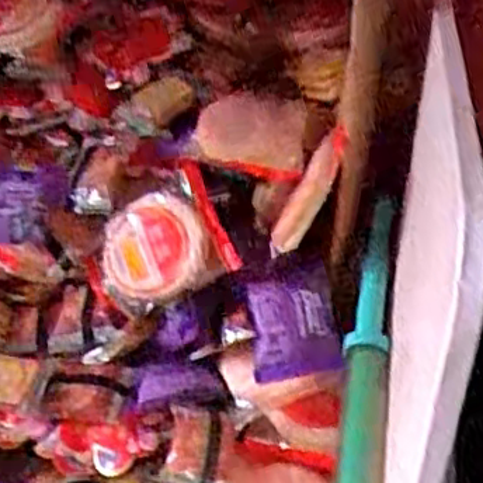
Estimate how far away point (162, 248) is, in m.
0.640
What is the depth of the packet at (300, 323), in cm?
59.5
